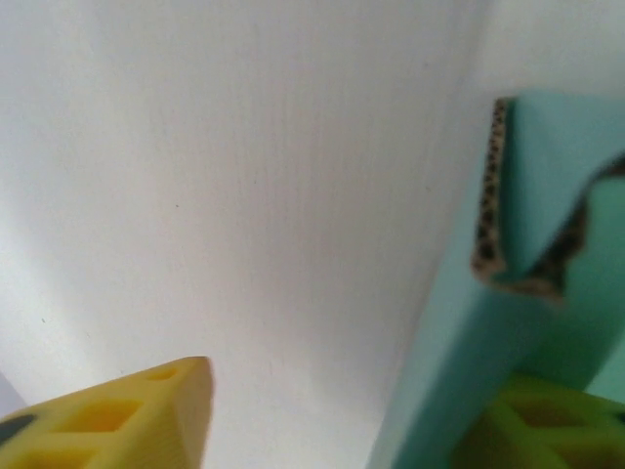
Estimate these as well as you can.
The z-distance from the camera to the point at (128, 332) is 7.0 in.
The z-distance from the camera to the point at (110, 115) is 4.1 in.
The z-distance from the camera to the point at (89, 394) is 2.8 in.
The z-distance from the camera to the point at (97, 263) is 6.1 in.
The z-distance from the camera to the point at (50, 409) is 2.6 in.
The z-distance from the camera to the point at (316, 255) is 3.7 in.
